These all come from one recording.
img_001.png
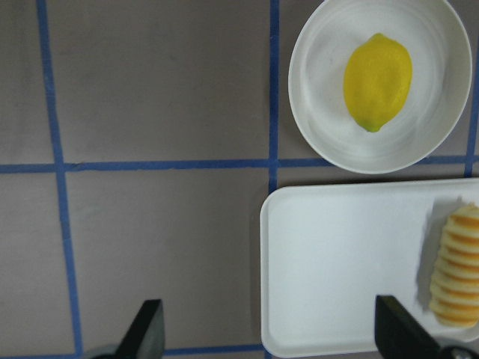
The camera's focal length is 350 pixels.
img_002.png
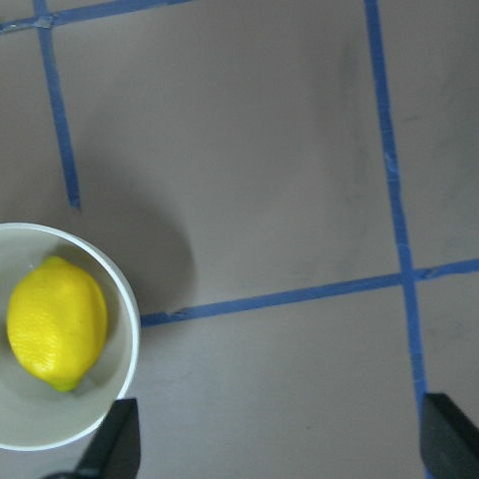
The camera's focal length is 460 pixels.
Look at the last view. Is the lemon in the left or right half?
Left.
